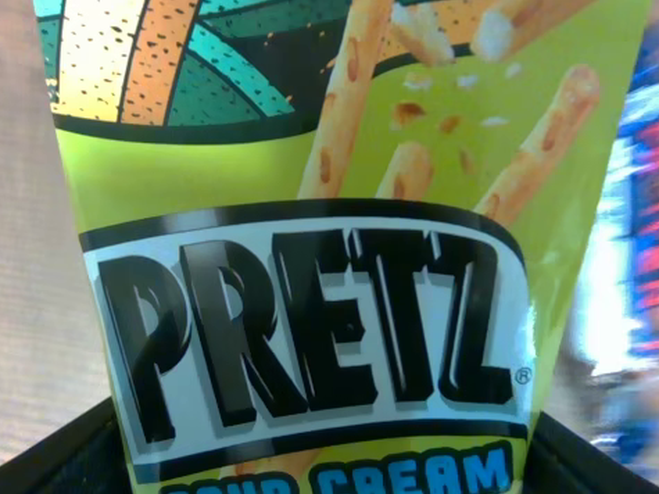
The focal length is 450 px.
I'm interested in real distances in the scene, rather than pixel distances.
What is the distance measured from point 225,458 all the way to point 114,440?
0.025 metres

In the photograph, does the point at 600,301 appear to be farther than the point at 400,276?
Yes

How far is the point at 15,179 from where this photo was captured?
0.176 meters

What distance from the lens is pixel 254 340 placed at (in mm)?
63

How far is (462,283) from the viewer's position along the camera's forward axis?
0.062 metres

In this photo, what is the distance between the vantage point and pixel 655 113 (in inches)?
5.18

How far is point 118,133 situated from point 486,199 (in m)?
0.051

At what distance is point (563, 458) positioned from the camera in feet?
0.214

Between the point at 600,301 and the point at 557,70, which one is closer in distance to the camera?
the point at 557,70

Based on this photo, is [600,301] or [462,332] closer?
[462,332]

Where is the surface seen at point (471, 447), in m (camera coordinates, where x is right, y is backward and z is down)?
(0.020, -0.065, 0.029)

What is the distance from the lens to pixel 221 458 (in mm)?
64

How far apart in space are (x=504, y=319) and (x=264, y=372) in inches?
1.35

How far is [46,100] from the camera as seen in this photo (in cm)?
16.8

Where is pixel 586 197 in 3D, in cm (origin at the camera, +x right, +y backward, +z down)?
(3.6, -6.4, -0.7)

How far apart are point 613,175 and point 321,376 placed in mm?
122

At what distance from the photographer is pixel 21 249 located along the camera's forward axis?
0.597 ft

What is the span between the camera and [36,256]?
182 mm

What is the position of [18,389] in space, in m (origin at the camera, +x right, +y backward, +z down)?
(-0.140, -0.197, 0.064)

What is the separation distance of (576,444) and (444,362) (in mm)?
26
